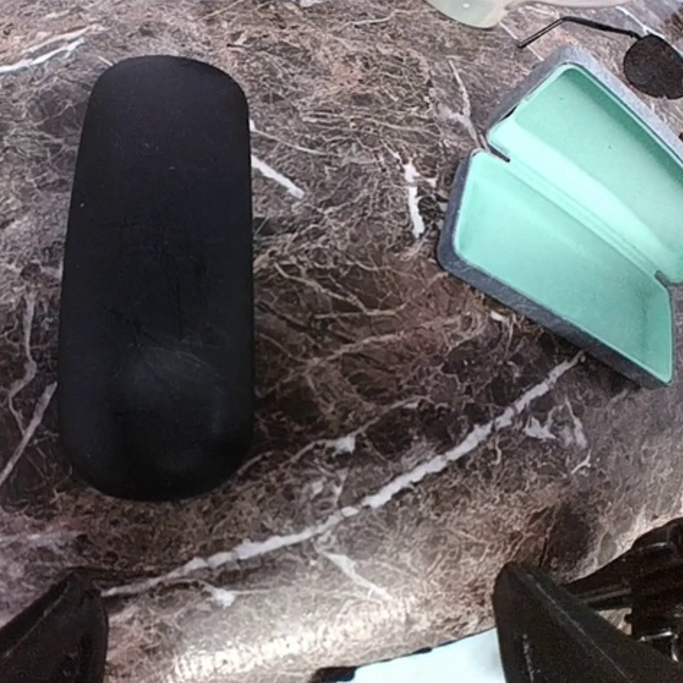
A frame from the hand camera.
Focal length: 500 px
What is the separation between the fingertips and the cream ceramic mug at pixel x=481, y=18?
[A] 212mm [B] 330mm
[B] 330mm
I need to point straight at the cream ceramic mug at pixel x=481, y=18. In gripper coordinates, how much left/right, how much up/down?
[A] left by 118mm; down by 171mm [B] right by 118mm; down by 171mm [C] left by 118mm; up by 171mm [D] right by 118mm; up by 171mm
[D] right by 118mm; up by 171mm
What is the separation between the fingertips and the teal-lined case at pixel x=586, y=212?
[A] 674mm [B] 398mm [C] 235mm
[C] 235mm
